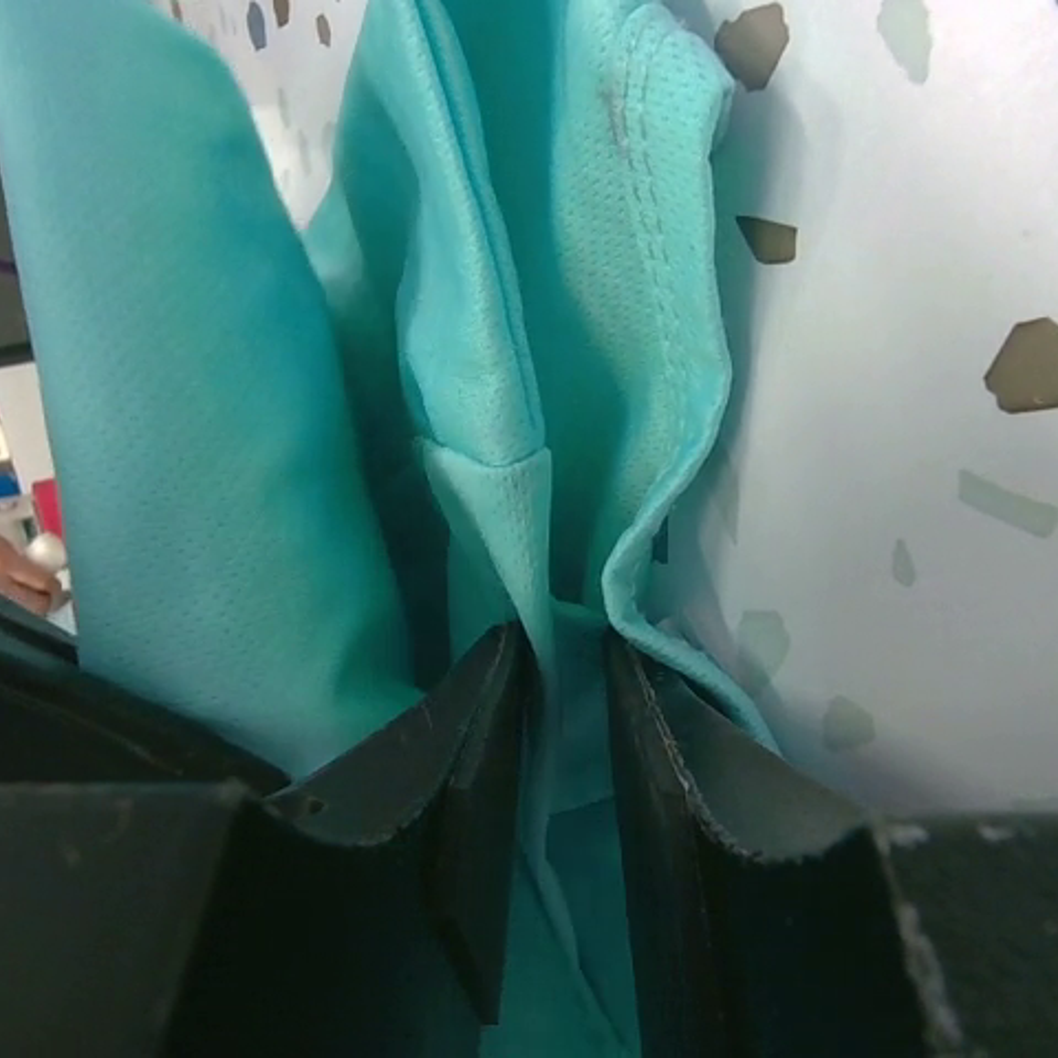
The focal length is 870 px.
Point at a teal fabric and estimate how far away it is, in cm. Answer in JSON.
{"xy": [439, 351], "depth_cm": 12.3}
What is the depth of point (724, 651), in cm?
13.0
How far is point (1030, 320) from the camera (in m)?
0.078
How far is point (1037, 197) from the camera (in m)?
0.074
